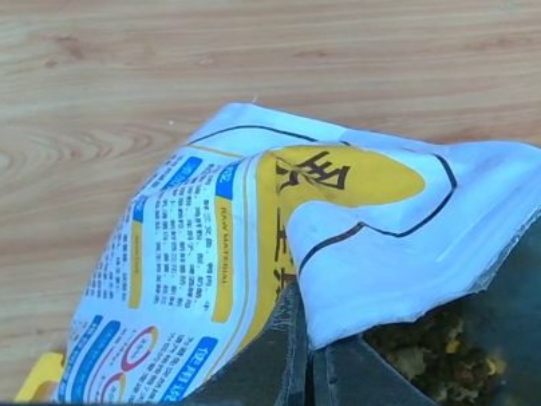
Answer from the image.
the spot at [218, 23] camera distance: 46.1 cm.
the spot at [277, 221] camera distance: 15.4 cm.
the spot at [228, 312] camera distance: 15.5 cm.
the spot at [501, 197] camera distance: 14.3 cm.
